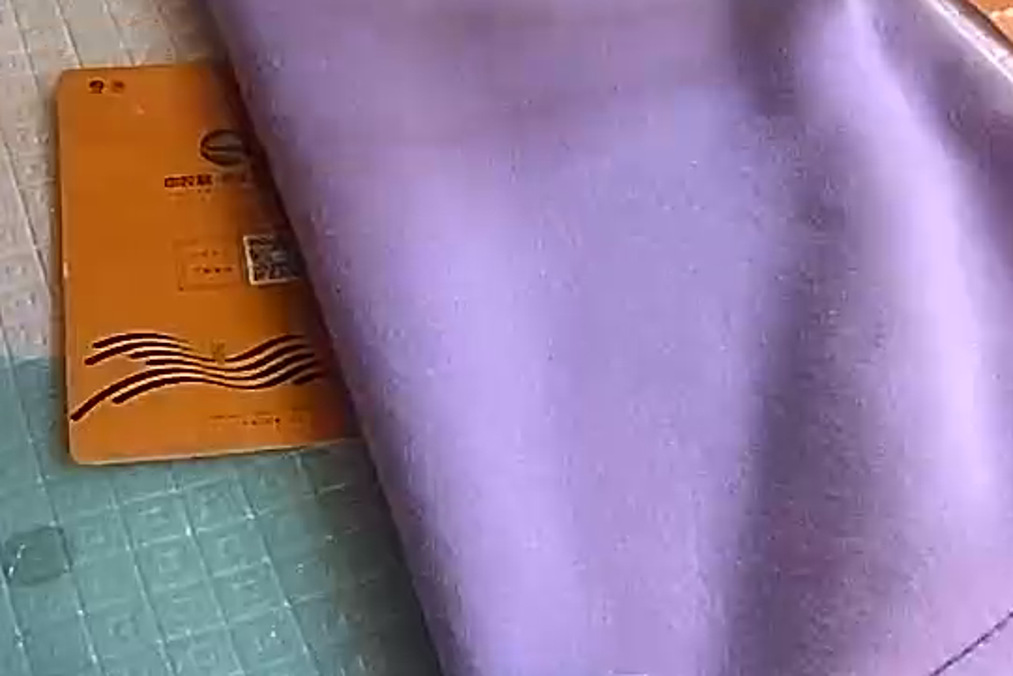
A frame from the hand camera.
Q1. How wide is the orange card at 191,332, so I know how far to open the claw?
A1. I'd put it at 3.8 cm.

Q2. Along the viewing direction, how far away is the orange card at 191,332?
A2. 21.3 cm from the camera.

